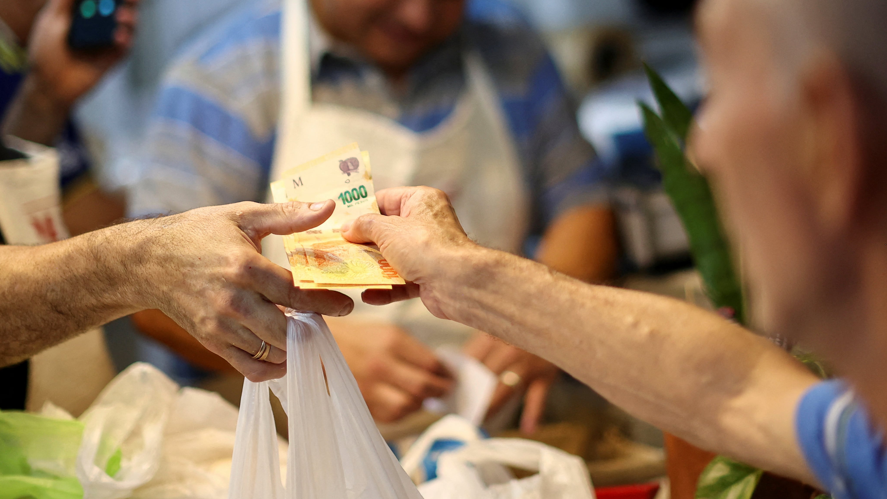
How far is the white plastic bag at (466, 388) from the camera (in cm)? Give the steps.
Edge pixels: (438, 357), (496, 375)
True size ≈ 9.1 cm
Apparent size = √((496 − 438)² + (375 − 357)²) = 61 px
Focal length ≈ 930 px
Depth = focal length × true size ÷ apparent size = 930 × 9.1 ÷ 61 = 138.7 cm
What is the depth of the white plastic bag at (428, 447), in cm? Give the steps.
Edge pixels: (405, 471), (471, 422)
True size ≈ 9.8 cm
Apparent size = √((471 − 405)² + (471 − 422)²) = 82 px
Depth = focal length × true size ÷ apparent size = 930 × 9.8 ÷ 82 = 111.1 cm
